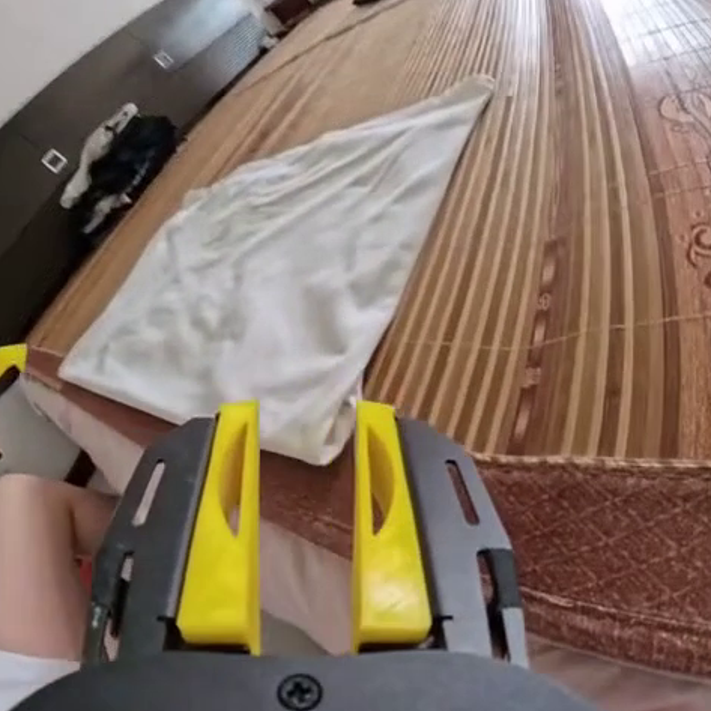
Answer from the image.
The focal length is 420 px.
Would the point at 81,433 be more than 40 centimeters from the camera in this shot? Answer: Yes
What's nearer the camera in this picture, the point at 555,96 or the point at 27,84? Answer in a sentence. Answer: That would be the point at 555,96.
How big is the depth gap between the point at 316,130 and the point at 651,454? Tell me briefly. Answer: by 52.6 centimeters
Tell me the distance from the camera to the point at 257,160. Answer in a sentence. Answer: It's about 77.9 centimeters away.
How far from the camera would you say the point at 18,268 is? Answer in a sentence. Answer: The camera is 132.5 centimeters from the point at 18,268.
